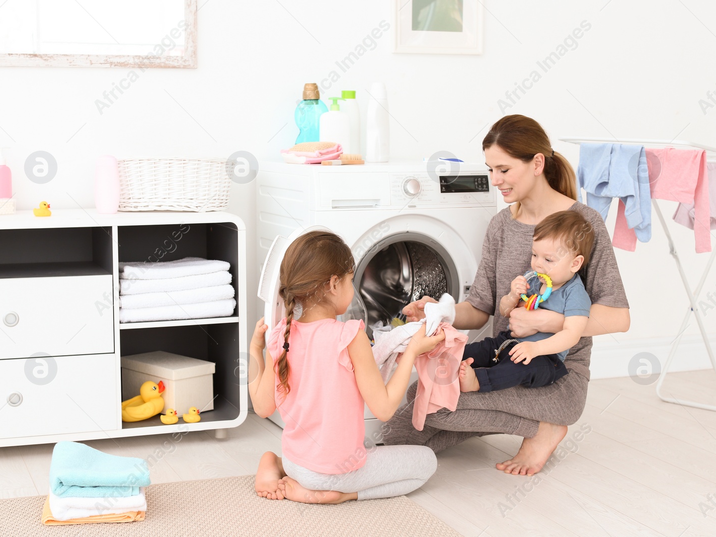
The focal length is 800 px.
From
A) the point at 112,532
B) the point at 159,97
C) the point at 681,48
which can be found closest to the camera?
the point at 112,532

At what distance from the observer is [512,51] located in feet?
10.3

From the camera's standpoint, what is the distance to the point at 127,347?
275 centimetres

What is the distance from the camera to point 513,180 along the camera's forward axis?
2259 mm

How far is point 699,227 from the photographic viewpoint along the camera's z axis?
2458 mm

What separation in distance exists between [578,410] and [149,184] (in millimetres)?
1434

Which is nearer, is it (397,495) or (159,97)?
(397,495)

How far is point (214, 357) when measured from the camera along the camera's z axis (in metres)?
2.77

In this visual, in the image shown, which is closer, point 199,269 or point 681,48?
point 199,269

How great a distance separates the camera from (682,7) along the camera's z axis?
3.38 meters

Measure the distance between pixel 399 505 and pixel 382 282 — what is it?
2.87ft

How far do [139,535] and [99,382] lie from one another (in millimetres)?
640

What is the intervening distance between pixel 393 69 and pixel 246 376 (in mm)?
1298

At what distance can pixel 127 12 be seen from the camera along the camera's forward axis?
2.61 meters

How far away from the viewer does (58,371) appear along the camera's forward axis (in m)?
2.28

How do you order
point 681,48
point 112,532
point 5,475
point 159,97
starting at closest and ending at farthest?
1. point 112,532
2. point 5,475
3. point 159,97
4. point 681,48

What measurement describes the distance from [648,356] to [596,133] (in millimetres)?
990

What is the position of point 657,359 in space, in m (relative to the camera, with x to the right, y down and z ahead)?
(1.30, 0.39, 3.47)

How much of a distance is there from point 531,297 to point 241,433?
106 centimetres

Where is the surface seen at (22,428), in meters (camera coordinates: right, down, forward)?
(-0.96, 0.46, 2.26)

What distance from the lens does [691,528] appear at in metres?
1.94

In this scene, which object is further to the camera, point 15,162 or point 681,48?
point 681,48

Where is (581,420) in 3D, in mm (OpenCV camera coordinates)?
(780, 533, 2794)
